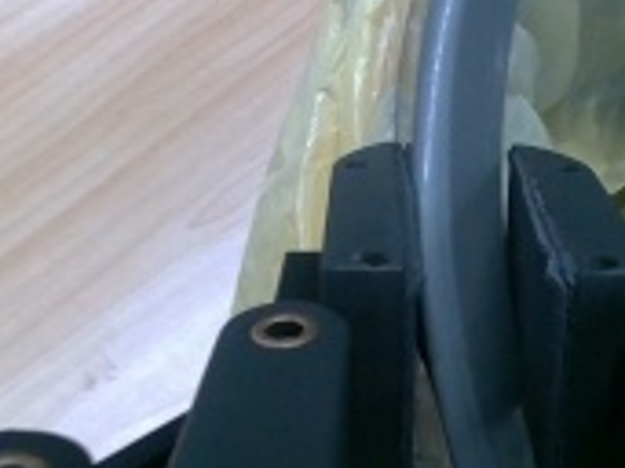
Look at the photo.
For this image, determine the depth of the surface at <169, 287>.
39.1 cm.
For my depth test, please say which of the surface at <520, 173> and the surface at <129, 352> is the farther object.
The surface at <129, 352>.
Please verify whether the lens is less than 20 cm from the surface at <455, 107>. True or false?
True.
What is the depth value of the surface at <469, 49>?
9.9 cm.
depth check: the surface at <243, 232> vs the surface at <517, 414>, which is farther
The surface at <243, 232>.
